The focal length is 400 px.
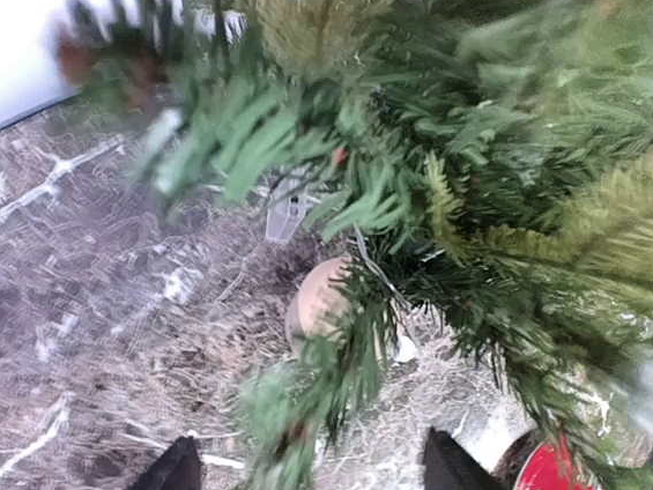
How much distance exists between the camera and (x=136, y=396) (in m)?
0.241

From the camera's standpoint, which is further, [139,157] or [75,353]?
[139,157]

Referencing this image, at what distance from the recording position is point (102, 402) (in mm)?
231

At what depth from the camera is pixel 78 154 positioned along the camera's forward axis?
0.311 m

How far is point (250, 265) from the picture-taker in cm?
31.0

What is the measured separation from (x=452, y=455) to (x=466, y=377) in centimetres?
26.1

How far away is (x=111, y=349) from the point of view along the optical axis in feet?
0.821

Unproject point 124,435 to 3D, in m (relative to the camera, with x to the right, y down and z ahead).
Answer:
(-0.137, 0.131, 0.226)

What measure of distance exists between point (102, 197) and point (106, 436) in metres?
0.195

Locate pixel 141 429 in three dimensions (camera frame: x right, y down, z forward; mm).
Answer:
(-126, 127, 232)

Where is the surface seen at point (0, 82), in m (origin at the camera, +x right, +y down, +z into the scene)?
(-0.327, -0.166, 0.281)

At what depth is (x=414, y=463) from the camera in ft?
0.885

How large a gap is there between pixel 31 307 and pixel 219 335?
152mm

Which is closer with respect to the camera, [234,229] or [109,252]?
[109,252]

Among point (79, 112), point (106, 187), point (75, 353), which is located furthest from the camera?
point (79, 112)

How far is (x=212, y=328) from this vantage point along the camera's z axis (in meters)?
0.279

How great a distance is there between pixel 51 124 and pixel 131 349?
0.247m

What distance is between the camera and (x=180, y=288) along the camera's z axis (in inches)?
11.25

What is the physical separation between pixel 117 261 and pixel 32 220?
0.304ft

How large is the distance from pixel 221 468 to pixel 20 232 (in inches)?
9.83

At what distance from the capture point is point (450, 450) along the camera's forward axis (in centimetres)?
8.1

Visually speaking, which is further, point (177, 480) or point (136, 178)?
point (136, 178)

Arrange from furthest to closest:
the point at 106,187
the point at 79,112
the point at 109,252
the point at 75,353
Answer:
the point at 79,112, the point at 106,187, the point at 109,252, the point at 75,353
